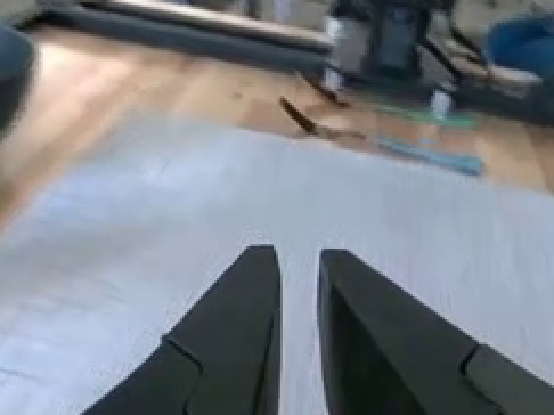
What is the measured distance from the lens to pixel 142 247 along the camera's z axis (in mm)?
442

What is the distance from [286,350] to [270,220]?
0.425 feet

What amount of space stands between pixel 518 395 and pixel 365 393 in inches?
0.81

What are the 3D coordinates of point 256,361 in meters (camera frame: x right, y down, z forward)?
(-0.002, 0.015, 0.072)

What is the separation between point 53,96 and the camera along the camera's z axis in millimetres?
625

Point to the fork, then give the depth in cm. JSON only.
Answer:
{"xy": [386, 142], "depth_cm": 64.9}

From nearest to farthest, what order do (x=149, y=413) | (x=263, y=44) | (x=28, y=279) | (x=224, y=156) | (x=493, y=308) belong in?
(x=149, y=413) < (x=28, y=279) < (x=493, y=308) < (x=224, y=156) < (x=263, y=44)

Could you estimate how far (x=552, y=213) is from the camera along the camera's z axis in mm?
574

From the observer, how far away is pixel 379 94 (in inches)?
29.48

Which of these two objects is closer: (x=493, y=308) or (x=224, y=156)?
(x=493, y=308)

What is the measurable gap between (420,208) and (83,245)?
24.7cm

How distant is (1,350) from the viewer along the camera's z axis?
1.139 ft

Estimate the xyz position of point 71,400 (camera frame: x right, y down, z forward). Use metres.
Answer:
(-0.091, 0.085, 0.328)

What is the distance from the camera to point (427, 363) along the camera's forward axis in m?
0.072

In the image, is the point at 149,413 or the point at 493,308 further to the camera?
the point at 493,308

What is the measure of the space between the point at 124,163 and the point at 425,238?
0.220 meters

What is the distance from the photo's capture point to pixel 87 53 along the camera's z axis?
0.736 m

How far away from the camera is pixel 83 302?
15.25 inches
